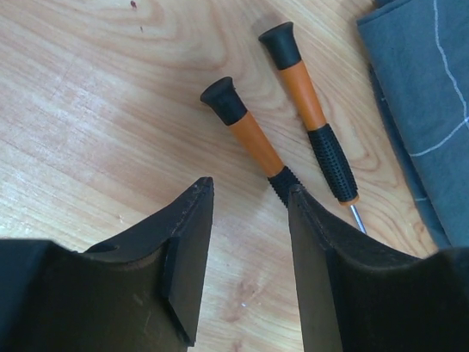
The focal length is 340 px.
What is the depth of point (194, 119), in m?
0.149
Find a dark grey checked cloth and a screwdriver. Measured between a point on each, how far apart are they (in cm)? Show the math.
Dark grey checked cloth: at (441, 37), depth ~ 15.0 cm
Screwdriver: at (279, 41), depth ~ 13.8 cm
Difference across the image ~ 7.5 cm
Depth difference = 15.0 - 13.8 = 1.2 cm
Distance = sqrt(difference across the image**2 + depth difference**2) = sqrt(7.5**2 + 1.2**2) = 7.6 cm
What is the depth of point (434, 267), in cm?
3.7
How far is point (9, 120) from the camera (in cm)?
12.9
